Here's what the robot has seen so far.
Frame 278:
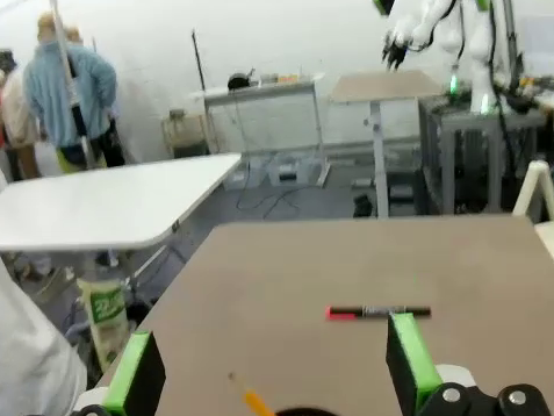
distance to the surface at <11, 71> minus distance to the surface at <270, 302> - 2.3 m
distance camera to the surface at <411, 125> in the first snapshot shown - 3.9 m
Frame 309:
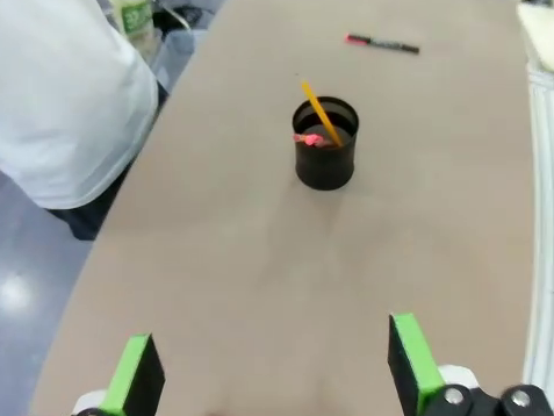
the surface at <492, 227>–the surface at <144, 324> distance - 0.5 m
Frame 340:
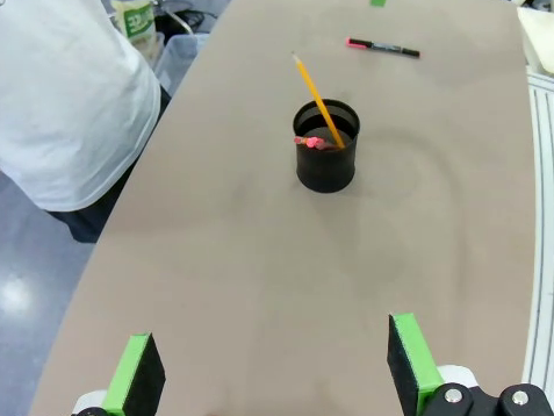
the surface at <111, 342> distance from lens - 0.5 m
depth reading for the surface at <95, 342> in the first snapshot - 1.6 m
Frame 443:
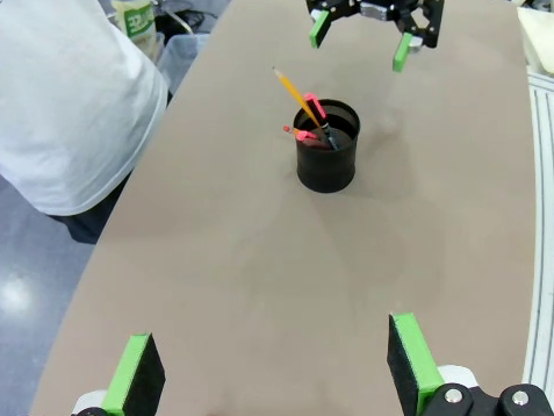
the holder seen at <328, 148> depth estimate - 0.5 m
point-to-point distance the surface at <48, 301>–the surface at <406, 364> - 1.8 m
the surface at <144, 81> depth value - 0.8 m
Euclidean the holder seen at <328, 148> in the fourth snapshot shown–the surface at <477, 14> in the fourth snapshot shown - 0.5 m
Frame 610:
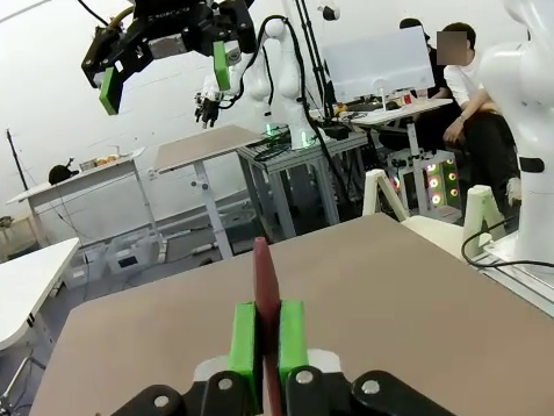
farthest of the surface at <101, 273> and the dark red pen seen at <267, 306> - The surface at <101, 273>
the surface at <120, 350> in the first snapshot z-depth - 1.6 m
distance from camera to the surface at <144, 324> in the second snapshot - 0.5 m
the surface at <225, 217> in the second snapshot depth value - 0.6 m
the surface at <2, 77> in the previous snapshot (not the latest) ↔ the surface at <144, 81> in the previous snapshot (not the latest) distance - 0.3 m
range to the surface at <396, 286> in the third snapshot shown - 0.5 m
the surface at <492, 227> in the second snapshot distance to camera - 0.5 m
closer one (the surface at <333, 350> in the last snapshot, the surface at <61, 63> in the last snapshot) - The surface at <333, 350> in the last snapshot
